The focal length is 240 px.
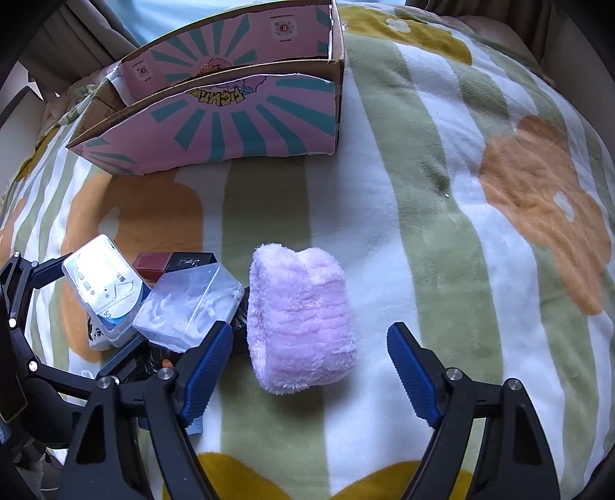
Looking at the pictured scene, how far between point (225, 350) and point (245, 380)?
0.056 meters

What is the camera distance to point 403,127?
0.187 m

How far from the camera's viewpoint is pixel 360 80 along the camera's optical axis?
196 mm

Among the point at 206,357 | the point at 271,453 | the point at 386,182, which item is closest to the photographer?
the point at 206,357

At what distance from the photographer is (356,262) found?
16.4cm

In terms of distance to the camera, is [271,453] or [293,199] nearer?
[271,453]

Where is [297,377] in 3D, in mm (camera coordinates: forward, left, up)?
(101, 3, -56)

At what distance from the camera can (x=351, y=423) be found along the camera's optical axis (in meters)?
0.122

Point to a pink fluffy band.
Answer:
[300,319]

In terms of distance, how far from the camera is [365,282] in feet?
0.516

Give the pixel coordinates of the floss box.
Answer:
(103,285)

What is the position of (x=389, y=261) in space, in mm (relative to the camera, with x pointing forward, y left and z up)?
(157, -59, -2)

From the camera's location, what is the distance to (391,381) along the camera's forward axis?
0.421 ft

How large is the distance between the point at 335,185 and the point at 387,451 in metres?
0.200

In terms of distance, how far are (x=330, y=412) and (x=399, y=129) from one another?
240 mm

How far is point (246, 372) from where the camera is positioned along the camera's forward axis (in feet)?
0.468

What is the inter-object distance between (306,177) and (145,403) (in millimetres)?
185

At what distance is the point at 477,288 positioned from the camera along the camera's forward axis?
0.135 meters

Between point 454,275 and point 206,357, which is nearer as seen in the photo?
point 206,357
